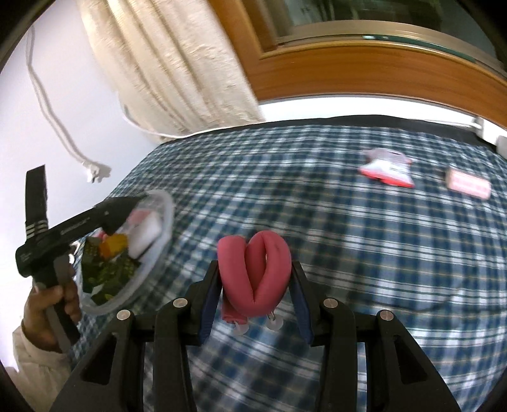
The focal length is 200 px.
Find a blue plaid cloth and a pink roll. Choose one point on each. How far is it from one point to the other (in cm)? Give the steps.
Blue plaid cloth: at (398, 263), depth ≈ 13.0 cm
Pink roll: at (256, 269), depth ≈ 10.4 cm
Difference in the image plane ≈ 12.3 cm
Depth difference = 13.0 - 10.4 = 2.6 cm
Distance = sqrt(difference in the image plane^2 + depth difference^2) = sqrt(12.3^2 + 2.6^2) = 12.6 cm
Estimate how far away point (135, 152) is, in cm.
57.4
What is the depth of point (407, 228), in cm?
14.6
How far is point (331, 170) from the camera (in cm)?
23.8
